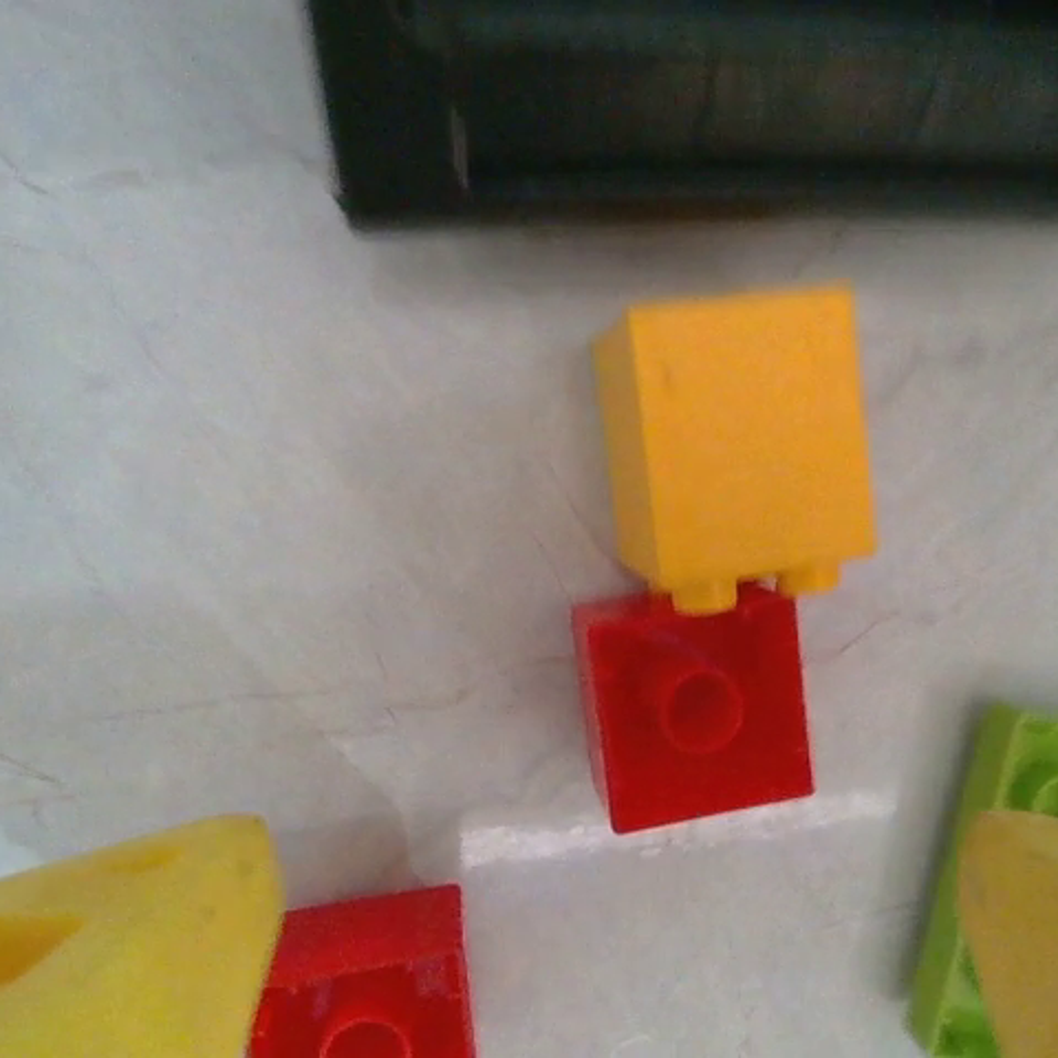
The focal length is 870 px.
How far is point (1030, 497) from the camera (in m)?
0.160
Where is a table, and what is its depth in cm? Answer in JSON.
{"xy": [181, 441], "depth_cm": 13.3}
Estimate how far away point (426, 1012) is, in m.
0.125
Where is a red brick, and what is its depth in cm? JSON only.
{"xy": [693, 710], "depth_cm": 13.1}
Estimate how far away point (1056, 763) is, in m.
0.155
